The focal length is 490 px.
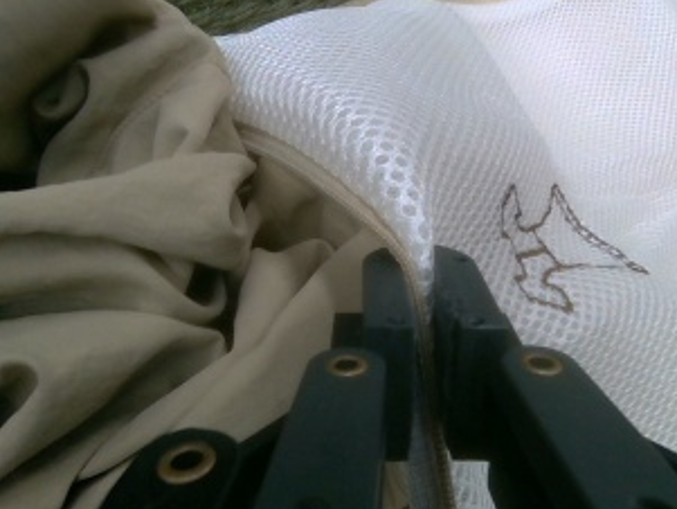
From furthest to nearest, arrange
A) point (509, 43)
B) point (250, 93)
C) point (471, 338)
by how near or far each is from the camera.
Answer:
point (509, 43) > point (250, 93) > point (471, 338)

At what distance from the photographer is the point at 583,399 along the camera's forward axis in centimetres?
6.3

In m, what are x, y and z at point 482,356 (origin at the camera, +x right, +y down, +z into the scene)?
(0.023, 0.016, 0.076)

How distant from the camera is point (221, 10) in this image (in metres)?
0.269

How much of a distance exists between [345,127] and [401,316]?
0.048 meters

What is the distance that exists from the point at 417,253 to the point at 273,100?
60 millimetres

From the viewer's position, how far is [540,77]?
32.0 centimetres

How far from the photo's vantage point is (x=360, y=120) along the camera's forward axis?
0.108 metres

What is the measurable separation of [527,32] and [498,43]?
27 millimetres

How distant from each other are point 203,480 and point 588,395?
5.0 centimetres

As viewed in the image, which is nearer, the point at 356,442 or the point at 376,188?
the point at 356,442

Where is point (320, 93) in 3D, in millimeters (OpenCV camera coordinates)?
(-4, -38, 116)

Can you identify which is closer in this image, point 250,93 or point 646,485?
point 646,485

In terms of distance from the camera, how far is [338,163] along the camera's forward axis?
0.110m

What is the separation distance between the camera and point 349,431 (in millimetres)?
59

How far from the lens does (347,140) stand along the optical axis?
0.352ft

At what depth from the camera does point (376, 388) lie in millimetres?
65
